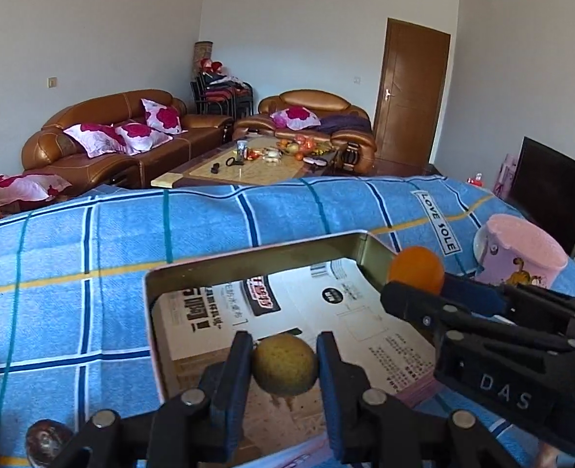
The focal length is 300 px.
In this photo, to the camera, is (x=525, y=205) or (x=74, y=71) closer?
(x=525, y=205)

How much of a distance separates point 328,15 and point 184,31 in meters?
1.912

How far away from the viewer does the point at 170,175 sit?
143.1 centimetres

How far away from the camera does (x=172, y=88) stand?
3.293m

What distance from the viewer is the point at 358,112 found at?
339.4cm

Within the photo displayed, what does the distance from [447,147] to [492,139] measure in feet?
3.714

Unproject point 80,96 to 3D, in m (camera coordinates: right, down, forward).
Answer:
(-1.824, -1.291, 1.985)

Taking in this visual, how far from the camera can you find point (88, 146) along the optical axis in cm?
165.5

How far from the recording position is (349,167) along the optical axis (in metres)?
3.031

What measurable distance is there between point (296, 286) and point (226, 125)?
3.219m

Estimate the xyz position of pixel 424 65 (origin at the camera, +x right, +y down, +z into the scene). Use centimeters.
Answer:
(186.0, -235.6, 331.3)

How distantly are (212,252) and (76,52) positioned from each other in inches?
112.58

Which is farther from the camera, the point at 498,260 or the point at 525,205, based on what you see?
the point at 525,205

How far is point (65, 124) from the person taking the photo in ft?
5.618

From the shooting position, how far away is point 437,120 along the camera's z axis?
3.634 m

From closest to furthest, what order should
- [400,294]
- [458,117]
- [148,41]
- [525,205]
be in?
[400,294]
[525,205]
[148,41]
[458,117]

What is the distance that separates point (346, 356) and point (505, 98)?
10.101 ft

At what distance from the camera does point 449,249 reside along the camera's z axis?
32.3cm

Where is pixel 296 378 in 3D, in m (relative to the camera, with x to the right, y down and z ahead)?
(0.003, 0.053, 0.101)

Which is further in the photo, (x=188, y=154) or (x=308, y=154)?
(x=188, y=154)

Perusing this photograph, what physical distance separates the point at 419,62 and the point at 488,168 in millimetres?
1931

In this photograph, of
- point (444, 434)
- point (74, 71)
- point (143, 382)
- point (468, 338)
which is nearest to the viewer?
point (444, 434)

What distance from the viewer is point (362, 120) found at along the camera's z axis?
3222 millimetres
